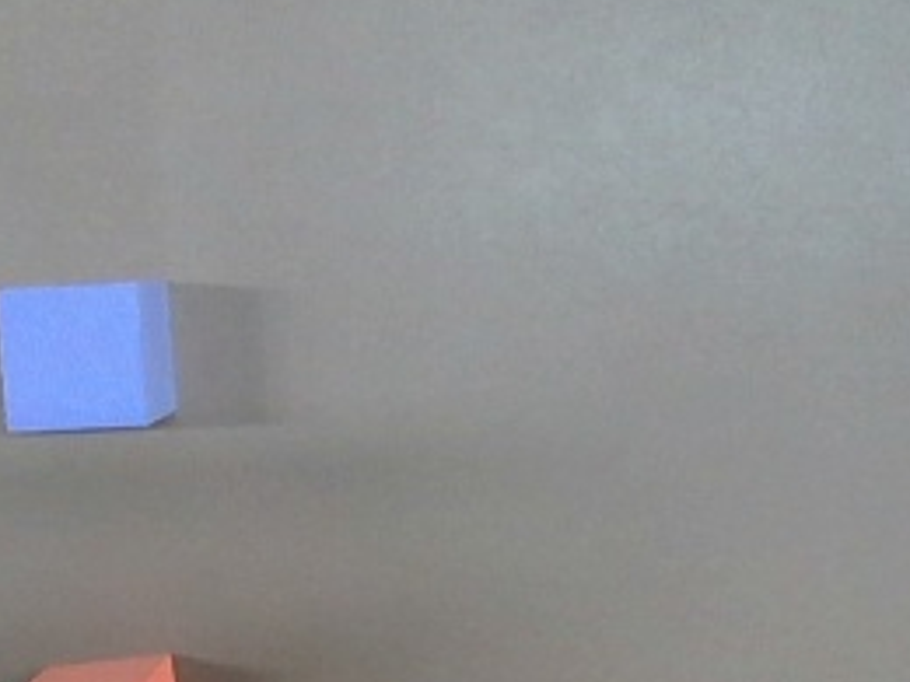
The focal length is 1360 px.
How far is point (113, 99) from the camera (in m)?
0.606
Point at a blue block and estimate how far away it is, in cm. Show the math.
Pixel: (82, 344)
Edges: (83, 284), (91, 427)
Size in the image = √((91 - 83)² + (427 - 284)²) = 143 px
Actual size ≈ 5.9 cm
Depth = focal length × actual size / size in the image = 1360 × 5.9 / 143 = 56.1 cm
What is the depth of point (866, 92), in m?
0.589
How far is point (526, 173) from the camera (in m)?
0.603
